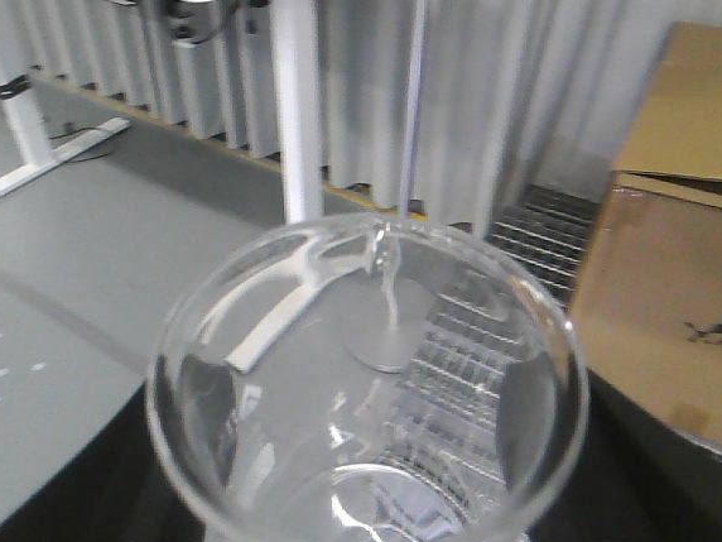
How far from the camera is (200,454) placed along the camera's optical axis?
97 millimetres

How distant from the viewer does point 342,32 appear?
1605 millimetres

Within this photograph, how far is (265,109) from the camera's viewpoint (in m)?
1.92

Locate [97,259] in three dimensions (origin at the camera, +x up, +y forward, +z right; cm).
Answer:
(3.1, 170.5, -70.9)

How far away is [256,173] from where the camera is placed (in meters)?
2.02

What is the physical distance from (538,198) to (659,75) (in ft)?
1.91

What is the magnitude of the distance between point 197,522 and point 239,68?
192.3 cm

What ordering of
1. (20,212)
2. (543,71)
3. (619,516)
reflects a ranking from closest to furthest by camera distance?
1. (619,516)
2. (543,71)
3. (20,212)

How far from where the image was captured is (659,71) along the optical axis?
3.633 ft

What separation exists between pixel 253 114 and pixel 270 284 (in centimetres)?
191.5

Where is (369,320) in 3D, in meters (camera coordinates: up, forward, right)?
(-0.009, 0.120, 0.002)

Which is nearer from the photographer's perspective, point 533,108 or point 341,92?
point 533,108

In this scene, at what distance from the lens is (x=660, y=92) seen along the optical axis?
1.04 metres

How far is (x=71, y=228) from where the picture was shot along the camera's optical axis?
1805 millimetres

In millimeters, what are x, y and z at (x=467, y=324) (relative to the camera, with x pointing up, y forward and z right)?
(-10, 119, 20)

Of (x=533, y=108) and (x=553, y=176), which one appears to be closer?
(x=533, y=108)

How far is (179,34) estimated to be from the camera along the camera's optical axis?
1110 millimetres

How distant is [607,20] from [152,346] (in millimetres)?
1239

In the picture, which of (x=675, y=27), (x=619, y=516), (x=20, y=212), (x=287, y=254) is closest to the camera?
(x=619, y=516)

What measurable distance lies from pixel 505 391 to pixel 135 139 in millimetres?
2255

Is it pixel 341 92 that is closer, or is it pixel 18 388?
pixel 18 388

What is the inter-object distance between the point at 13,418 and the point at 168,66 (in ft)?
3.95

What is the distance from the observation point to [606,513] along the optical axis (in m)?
0.09
